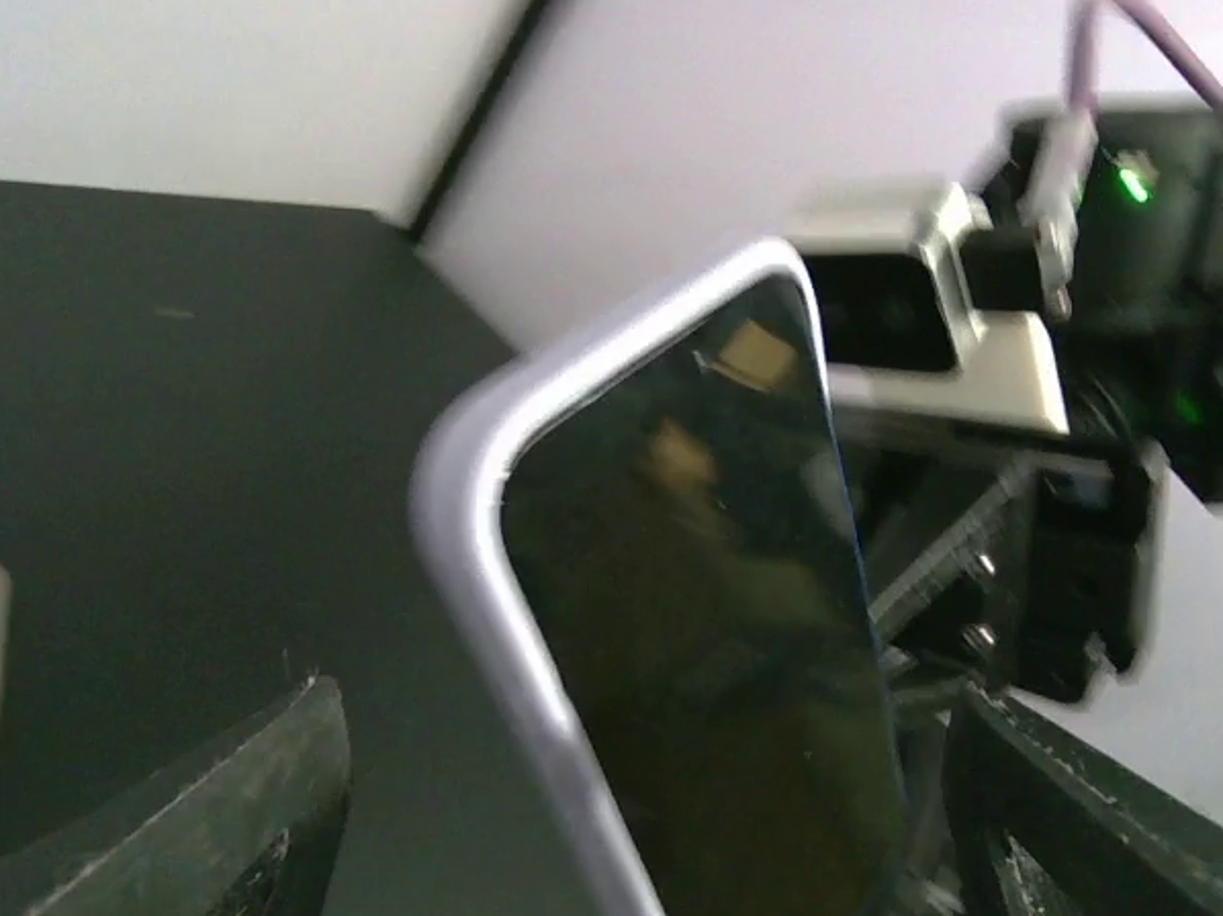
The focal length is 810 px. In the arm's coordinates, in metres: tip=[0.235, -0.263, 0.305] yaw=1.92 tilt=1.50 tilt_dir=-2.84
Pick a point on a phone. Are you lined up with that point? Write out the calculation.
Phone: pixel (637, 542)
Where the gripper would land if lowered vertically: (595, 786)
Error right in the image ≈ -0.009 m (measured parallel to the ground, though from here the point appears right of the landing spot)
Error up in the image ≈ 0.019 m
Image right, in the arm's axes = (cos(yaw), sin(yaw)) = (cos(1.92), sin(1.92)) = (-0.342, 0.940)
Image up, in the arm's axes = (-sin(yaw), cos(yaw)) = (-0.940, -0.342)
Move = error right · image right + error up · image up = -0.009 · (-0.342, 0.940) + 0.019 · (-0.940, -0.342) = (-0.015, -0.015) m
New position = tip + move = (0.235, -0.263) + (-0.015, -0.015) = (0.220, -0.278) m
Distance to move = √((-0.015)² + (-0.015)²) = 0.021 m
Lined up (within 0.02 m)? 0.021 ≥ 0.02, so no
